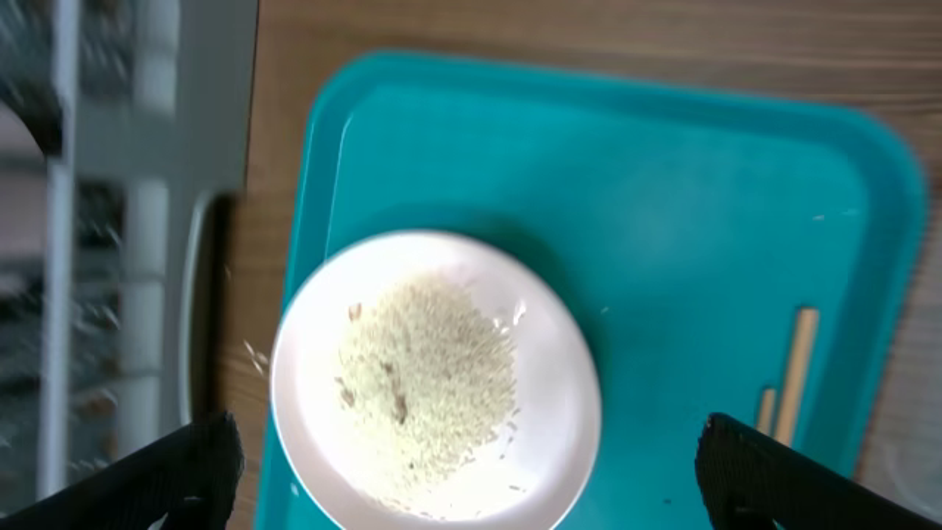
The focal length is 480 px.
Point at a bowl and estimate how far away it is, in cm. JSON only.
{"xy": [515, 490], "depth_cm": 26.8}
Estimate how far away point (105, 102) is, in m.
0.21
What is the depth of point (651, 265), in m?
0.25
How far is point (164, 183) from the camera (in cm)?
24.5
